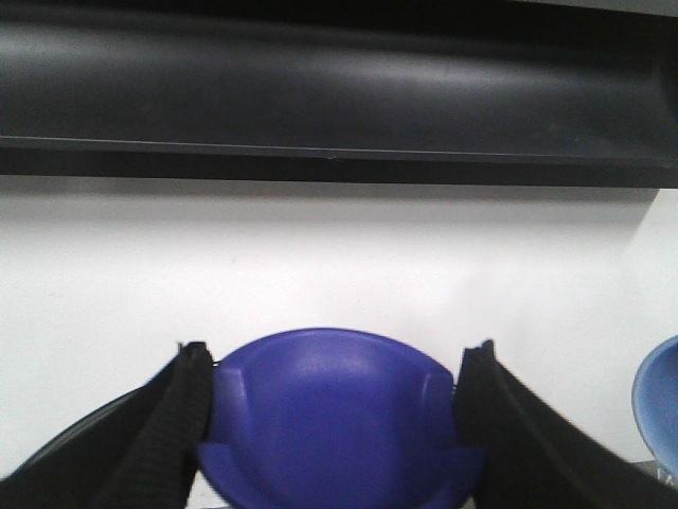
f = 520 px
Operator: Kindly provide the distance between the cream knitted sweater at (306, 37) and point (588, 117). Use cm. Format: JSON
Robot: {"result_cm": null}
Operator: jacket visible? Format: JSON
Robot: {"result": false}
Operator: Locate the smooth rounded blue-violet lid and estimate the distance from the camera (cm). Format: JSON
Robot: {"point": [334, 415], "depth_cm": 11.9}
